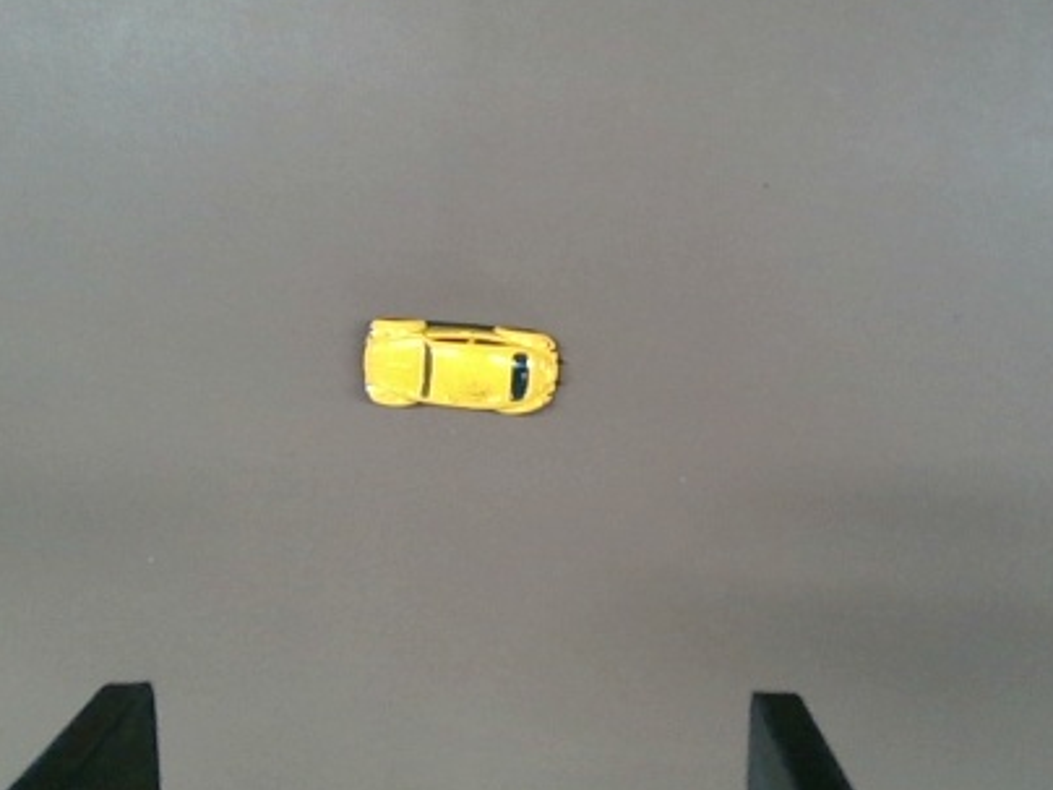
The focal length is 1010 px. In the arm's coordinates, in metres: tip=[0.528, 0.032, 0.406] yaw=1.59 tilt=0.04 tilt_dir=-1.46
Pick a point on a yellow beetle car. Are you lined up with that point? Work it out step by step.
Yellow beetle car: pixel (501, 368)
Going straight down, the gripper lands at: (529, 372)
Error right in the image ~ -0.014 m
Error up in the image ~ 0.003 m
Image right, in the arm's axes = (cos(yaw), sin(yaw)) = (cos(1.59), sin(1.59)) = (-0.019, 1.000)
Image up, in the arm's axes = (-sin(yaw), cos(yaw)) = (-1.000, -0.019)
Move = error right * image right + error up * image up = -0.014 * (-0.019, 1.000) + 0.003 * (-1.000, -0.019) = (-0.003, -0.014) m
Target = tip + move = (0.528, 0.032) + (-0.003, -0.014) = (0.525, 0.018) m
Length of the move = sqrt((-0.003)**2 + (-0.014)**2) = 0.014 m
Lined up (within 0.02 m)? 0.014 < 0.02, so yes
